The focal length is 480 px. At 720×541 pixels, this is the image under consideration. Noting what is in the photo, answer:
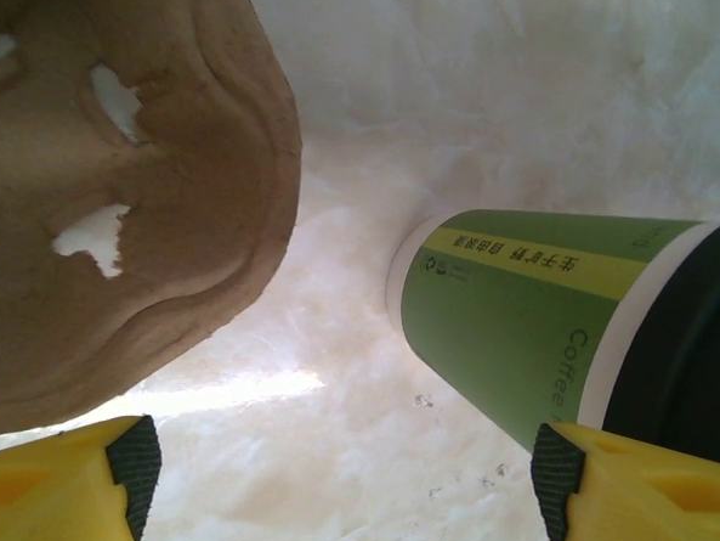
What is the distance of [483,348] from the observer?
0.134m

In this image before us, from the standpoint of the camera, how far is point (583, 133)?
22.9 cm

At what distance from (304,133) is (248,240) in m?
0.058

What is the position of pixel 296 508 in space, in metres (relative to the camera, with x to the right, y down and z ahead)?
(-0.026, 0.098, 0.195)

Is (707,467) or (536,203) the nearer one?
(707,467)

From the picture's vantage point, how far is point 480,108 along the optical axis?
0.194m

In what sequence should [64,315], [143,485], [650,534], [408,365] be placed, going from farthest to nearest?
[408,365] → [64,315] → [143,485] → [650,534]

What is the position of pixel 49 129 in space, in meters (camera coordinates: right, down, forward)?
(-0.080, -0.036, 0.119)

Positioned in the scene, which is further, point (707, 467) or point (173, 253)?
point (173, 253)

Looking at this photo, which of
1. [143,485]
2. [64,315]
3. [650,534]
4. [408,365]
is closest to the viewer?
[650,534]

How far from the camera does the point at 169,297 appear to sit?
10.8cm

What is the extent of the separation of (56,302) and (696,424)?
0.139m

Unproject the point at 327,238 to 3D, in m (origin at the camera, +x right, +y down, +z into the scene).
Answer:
(-0.012, -0.011, 0.173)

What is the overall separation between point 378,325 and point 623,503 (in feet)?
0.426

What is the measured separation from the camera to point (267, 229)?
0.115m

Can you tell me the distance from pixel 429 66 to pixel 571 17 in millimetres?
80

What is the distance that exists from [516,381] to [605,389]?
1.01 inches

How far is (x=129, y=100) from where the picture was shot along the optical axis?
129 mm

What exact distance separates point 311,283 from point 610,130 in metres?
0.172

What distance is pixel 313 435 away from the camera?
19.0 centimetres

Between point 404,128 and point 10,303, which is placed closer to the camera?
point 10,303

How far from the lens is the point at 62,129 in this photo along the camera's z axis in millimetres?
121

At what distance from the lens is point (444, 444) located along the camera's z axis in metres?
0.232
